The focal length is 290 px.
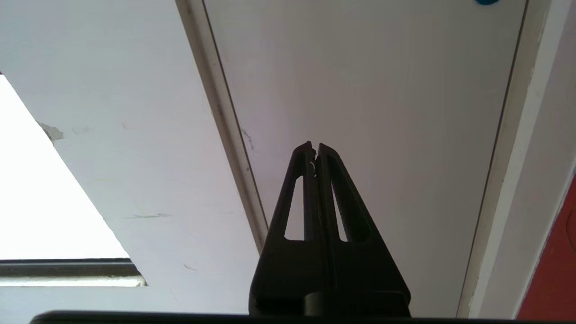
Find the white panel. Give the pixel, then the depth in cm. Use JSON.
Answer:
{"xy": [382, 89], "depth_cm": 52.3}

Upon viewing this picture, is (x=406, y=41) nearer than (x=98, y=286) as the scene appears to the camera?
Yes

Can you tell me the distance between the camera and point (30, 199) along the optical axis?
922 mm

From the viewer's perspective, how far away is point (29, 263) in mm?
1124

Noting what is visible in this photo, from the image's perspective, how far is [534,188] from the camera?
51.7 cm

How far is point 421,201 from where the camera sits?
2.048 feet

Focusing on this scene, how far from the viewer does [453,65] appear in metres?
0.480

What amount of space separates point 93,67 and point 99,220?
517mm

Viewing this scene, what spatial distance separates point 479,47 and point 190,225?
0.727m

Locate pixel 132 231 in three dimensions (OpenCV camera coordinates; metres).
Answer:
(-0.436, 0.181, 0.811)

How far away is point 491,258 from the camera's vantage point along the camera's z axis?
62.6cm

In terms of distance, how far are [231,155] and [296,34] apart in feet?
0.946

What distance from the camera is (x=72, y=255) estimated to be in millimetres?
1044

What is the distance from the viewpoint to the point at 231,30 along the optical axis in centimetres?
52.2

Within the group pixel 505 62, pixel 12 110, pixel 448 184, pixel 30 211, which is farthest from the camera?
pixel 30 211

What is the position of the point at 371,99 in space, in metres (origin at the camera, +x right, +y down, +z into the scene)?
(0.152, -0.123, 0.535)

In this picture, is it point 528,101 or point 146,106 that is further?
point 146,106

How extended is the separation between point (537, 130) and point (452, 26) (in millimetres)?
216
